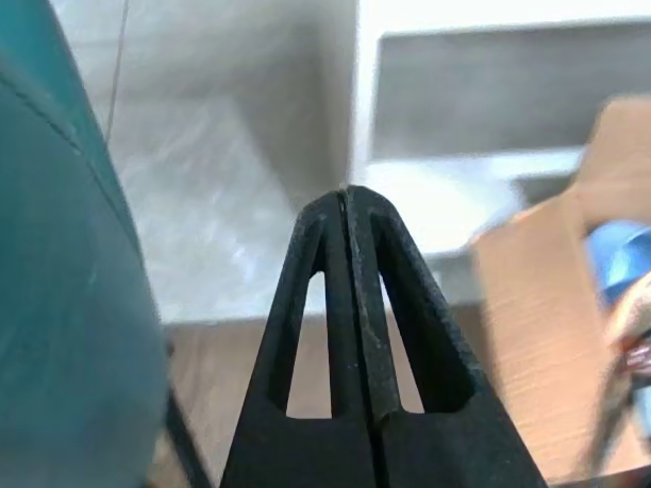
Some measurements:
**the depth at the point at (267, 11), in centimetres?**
Roughly 130.1 centimetres

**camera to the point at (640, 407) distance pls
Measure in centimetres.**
Roughly 64.0 centimetres

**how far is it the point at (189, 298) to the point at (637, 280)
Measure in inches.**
Roughly 22.0 inches

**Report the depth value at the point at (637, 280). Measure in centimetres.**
Roughly 72.8 centimetres

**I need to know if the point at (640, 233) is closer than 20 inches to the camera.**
No

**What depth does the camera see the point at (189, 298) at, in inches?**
Roughly 37.4 inches

